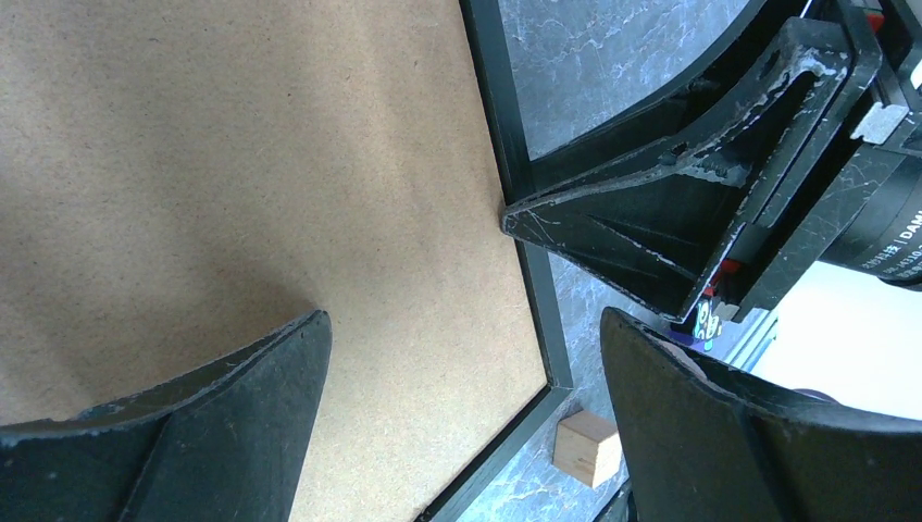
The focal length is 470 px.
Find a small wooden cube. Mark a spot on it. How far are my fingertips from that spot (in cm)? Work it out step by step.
Where the fingertips would meet: at (462, 321), depth ~ 14.9 cm
Small wooden cube: at (587, 446), depth ~ 27.3 cm
Ahead = object depth - fingertip depth = 27.3 - 14.9 = 12.4 cm
Right of the fingertips ~ 7.1 cm
Down from the fingertips ~ 8.9 cm
Distance = sqrt(ahead**2 + right**2 + down**2) = sqrt(12.4**2 + 7.1**2 + 8.9**2) = 16.8 cm
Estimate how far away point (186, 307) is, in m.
0.125
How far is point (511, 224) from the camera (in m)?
0.197
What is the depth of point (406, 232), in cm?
17.3
